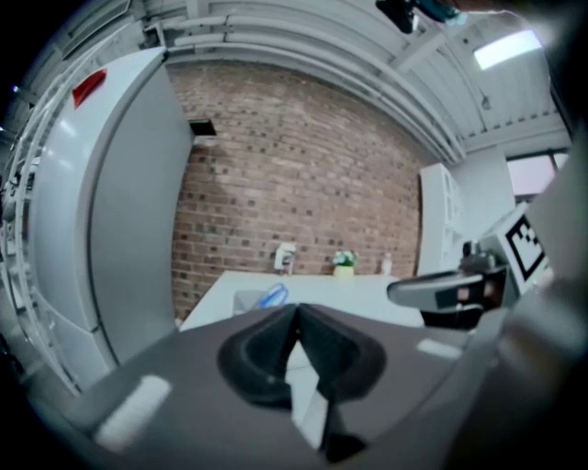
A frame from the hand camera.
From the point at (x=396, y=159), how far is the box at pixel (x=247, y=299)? 169.6cm
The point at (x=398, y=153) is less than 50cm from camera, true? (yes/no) no
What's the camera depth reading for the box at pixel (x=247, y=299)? 32.4cm
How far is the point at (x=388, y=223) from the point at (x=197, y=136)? 157.7cm
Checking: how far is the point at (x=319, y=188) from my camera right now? 88.4cm
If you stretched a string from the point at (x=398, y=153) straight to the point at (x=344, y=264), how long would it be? 134.4cm
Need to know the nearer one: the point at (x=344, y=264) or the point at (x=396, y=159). the point at (x=344, y=264)
